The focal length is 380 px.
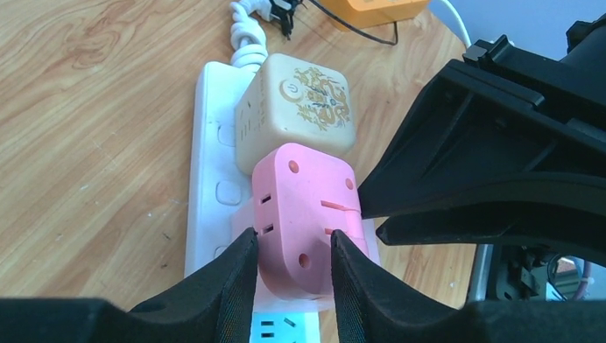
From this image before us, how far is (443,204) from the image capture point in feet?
0.541

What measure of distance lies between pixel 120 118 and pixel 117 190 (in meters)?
0.052

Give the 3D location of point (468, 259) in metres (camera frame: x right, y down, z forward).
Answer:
(0.160, 0.085, 0.363)

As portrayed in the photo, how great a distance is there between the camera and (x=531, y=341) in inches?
1.25

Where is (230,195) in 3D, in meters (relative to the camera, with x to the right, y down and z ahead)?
(-0.045, 0.015, 0.233)

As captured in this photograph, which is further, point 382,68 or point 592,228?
point 382,68

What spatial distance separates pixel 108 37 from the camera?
0.897 ft

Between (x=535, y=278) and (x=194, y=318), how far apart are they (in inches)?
16.48

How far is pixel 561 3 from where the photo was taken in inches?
20.11

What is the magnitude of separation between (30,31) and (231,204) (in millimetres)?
177

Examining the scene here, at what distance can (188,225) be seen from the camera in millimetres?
230

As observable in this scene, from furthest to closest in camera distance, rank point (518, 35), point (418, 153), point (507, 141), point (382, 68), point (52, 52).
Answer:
1. point (518, 35)
2. point (382, 68)
3. point (52, 52)
4. point (418, 153)
5. point (507, 141)

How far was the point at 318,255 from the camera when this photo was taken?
5.91 inches

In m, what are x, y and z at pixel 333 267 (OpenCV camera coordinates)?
(0.010, 0.033, 0.127)

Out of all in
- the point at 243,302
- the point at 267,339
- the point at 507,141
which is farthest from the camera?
the point at 267,339

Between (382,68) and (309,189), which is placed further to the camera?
(382,68)

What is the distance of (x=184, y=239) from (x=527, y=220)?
0.631 ft

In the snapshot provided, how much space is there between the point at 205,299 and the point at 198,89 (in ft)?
0.707

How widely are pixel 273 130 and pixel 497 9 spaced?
0.496 m

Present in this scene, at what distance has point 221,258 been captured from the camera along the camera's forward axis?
4.27 inches

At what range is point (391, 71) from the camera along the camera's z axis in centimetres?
43.2

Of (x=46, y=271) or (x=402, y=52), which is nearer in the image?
(x=46, y=271)

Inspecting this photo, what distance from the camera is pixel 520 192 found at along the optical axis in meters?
0.141
